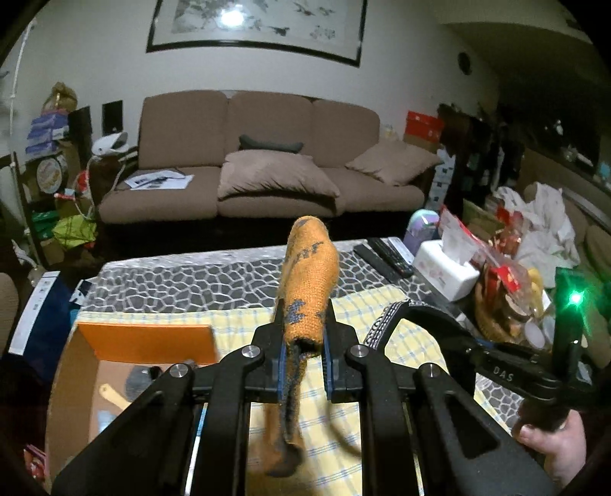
Depth-wise, of the open orange box at pixel (145, 343) and the sofa at pixel (263, 168), the nearer is the open orange box.
The table at pixel (183, 275) sits 19 in from the camera.
The picture puts pixel (374, 247) at a depth of 27 in.
The front-to-back separation from pixel (459, 244) back to pixel (412, 275) is 4 in.
